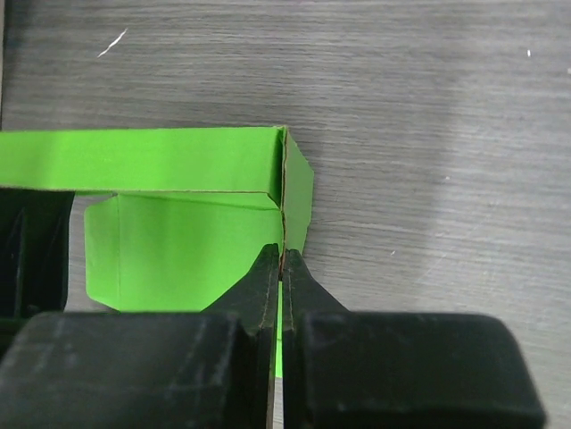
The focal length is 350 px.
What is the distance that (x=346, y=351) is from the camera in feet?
0.107

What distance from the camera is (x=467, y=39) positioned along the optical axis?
0.175 m

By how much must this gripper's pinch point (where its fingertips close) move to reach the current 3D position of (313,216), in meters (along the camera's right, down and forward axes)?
(0.018, -0.017, 0.053)

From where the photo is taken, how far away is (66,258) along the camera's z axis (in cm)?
16.7

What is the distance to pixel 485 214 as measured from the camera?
183mm

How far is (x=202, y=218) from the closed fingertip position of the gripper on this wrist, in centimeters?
7.1

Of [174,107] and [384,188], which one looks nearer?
[384,188]

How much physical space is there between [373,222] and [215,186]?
11.0 centimetres

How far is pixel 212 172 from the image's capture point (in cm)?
11.5

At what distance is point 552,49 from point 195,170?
180mm

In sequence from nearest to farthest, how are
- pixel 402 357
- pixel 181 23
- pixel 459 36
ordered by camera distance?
1. pixel 402 357
2. pixel 459 36
3. pixel 181 23

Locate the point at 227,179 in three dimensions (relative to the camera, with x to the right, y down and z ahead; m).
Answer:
(-0.019, -0.011, 0.114)

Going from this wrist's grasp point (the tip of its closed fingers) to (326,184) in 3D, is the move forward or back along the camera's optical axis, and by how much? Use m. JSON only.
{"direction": "forward", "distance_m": 0.050}

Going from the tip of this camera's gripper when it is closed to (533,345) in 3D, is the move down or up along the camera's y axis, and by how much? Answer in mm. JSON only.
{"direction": "down", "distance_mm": 52}

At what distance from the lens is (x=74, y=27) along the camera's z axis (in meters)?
0.222

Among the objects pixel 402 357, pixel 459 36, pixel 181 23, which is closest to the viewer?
pixel 402 357

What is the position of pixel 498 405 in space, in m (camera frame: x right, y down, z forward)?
(0.018, 0.016, 0.030)

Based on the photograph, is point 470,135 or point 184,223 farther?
point 184,223

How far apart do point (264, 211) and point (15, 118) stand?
0.192m

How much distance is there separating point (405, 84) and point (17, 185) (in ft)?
0.597

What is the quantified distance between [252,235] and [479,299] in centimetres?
12.9

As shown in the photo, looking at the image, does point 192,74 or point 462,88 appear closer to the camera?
point 462,88

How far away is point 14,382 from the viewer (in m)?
0.031

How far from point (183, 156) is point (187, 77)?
0.372ft

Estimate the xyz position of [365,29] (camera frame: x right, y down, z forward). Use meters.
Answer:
(0.042, -0.099, 0.185)

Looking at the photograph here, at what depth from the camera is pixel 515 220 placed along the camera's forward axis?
181mm

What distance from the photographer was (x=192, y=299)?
0.203 m
